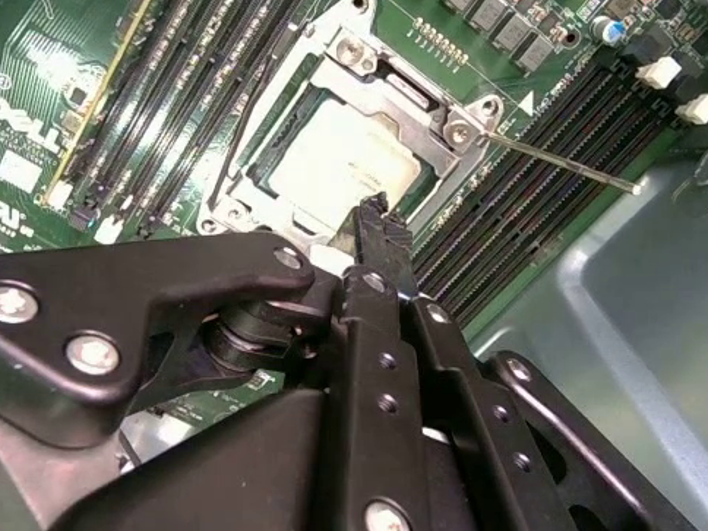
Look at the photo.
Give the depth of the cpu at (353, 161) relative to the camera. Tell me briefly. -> Estimated at 20.0 cm.
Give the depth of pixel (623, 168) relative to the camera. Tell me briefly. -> Estimated at 21.0 cm.
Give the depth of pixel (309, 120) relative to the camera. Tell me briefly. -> Estimated at 19.3 cm.
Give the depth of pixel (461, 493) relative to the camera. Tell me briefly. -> Estimated at 8.4 cm.
